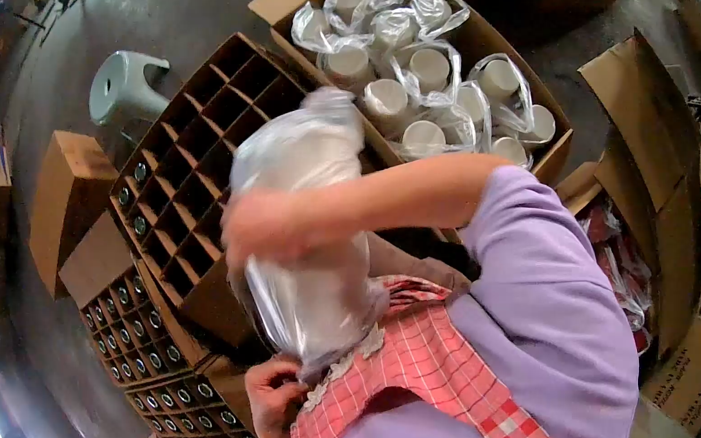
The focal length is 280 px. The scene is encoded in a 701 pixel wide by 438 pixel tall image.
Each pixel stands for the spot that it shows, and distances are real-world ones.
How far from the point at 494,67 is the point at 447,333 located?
61.3 cm

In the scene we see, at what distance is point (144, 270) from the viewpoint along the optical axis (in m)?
0.651

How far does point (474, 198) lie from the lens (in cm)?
25.9

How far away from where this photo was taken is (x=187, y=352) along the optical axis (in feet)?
2.230

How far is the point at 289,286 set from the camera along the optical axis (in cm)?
29.4

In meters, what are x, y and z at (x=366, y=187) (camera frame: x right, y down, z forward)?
(0.014, -0.027, 0.247)

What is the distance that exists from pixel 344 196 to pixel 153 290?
73.9 cm

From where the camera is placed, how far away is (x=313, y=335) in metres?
0.290

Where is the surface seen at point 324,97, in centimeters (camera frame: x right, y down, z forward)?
(-2.8, -13.4, 29.0)

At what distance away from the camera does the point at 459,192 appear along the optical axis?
0.256 metres

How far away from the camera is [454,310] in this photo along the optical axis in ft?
0.831

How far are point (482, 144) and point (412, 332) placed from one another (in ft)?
1.474

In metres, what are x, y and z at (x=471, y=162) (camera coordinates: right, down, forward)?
(0.121, -0.056, 0.260)

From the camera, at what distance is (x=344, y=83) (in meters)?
0.578

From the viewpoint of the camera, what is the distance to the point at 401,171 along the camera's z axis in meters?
0.251

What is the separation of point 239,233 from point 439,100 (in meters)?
0.452

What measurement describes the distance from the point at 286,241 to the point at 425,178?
14.1 cm
